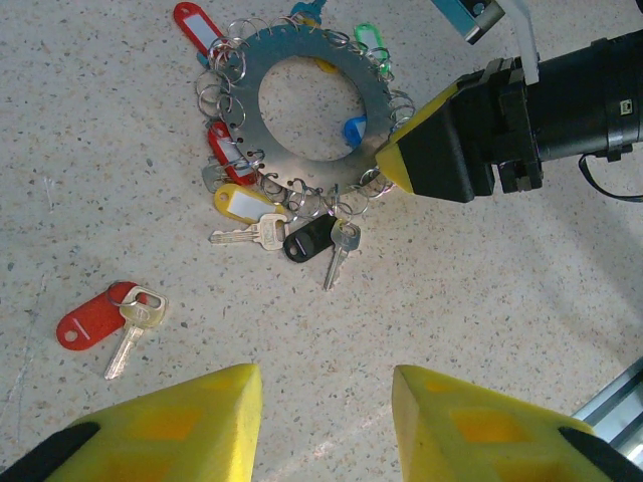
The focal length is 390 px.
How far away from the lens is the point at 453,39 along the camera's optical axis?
1.245 feet

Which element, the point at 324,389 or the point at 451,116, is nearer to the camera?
the point at 451,116

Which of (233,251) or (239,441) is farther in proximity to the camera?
(233,251)

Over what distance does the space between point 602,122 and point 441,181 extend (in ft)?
0.28

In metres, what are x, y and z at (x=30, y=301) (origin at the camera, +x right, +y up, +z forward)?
(-0.158, -0.033, 0.210)

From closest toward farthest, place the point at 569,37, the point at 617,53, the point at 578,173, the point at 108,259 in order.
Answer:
the point at 617,53 < the point at 108,259 < the point at 578,173 < the point at 569,37

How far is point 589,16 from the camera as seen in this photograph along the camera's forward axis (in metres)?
0.48

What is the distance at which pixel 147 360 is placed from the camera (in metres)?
0.22

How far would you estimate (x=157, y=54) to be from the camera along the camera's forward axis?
0.27 m

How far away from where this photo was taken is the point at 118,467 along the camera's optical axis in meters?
0.06

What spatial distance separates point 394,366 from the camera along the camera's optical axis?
11.03 inches

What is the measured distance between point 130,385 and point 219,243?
0.317 feet

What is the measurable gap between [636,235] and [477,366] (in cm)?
26.5

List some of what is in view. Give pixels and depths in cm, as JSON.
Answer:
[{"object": "loose key", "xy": [110, 321], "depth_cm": 21.9}]

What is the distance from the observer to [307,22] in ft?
1.03

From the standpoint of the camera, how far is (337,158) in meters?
0.30

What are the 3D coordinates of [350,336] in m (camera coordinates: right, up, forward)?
(0.020, -0.067, 0.273)

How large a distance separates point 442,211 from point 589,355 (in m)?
0.20
